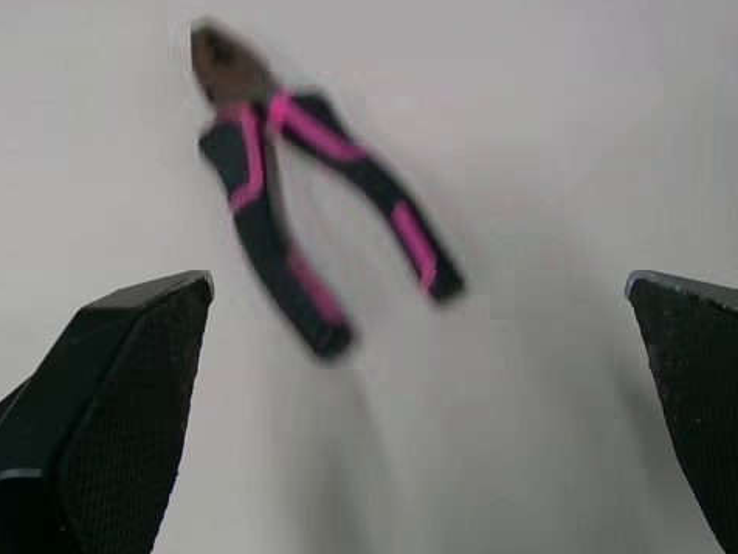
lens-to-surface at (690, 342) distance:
8.6 centimetres.
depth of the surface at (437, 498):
15.0 centimetres.
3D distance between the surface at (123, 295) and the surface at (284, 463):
8.2 centimetres.
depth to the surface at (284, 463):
15.2 centimetres.
